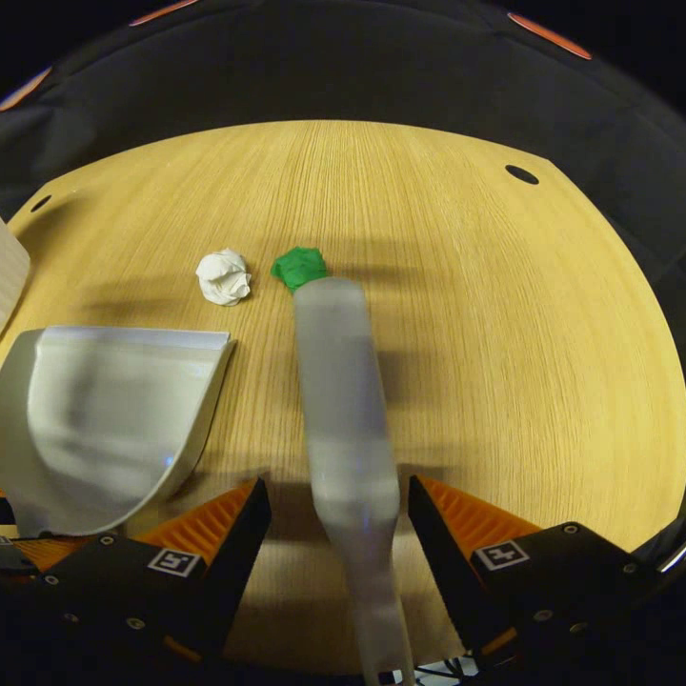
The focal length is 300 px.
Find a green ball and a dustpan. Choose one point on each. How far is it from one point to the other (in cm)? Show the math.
Green ball: pixel (299, 267), depth: about 19.1 cm
Dustpan: pixel (97, 420), depth: about 15.9 cm
Gap in the image plane: about 18.1 cm
Depth gap = 19.1 - 15.9 = 3.2 cm
Distance = sqrt(gap in the image plane^2 + depth gap^2) = sqrt(18.1^2 + 3.2^2) = 18.4 cm
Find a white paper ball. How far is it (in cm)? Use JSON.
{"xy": [223, 276], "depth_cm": 18.2}
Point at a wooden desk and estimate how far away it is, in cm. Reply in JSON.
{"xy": [526, 333], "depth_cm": 18.9}
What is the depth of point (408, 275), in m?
0.207
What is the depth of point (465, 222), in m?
0.236
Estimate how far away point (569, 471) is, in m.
0.147
